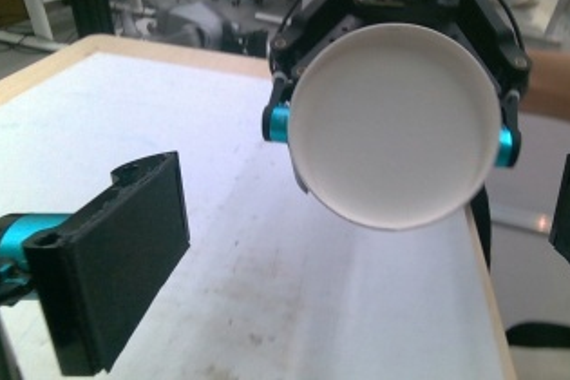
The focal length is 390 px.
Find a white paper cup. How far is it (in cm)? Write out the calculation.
Pixel: (395, 123)
Edge pixels: (394, 24), (394, 228)
Size in the image = 228 - 24 = 204 px
Actual size ~ 7.5 cm
Depth = focal length * actual size / size in the image = 390 * 7.5 / 204 = 14.3 cm
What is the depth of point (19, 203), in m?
0.316
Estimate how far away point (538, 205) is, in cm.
141.1
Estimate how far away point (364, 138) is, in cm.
15.0
